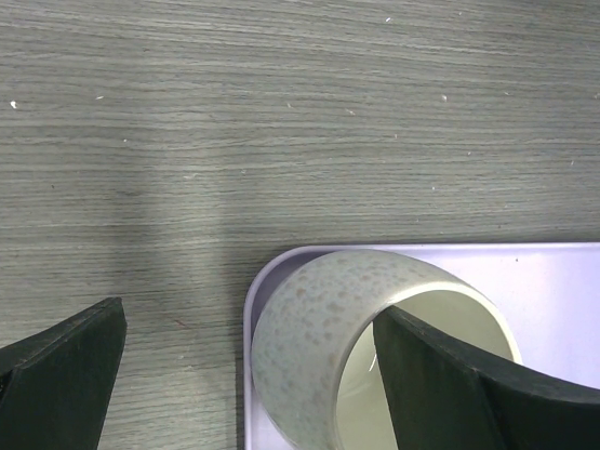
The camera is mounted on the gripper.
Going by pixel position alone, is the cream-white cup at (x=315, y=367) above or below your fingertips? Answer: below
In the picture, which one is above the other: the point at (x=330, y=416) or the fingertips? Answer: the fingertips
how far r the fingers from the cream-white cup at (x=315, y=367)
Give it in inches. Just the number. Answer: 1.2
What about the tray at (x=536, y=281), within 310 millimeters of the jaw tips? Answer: yes
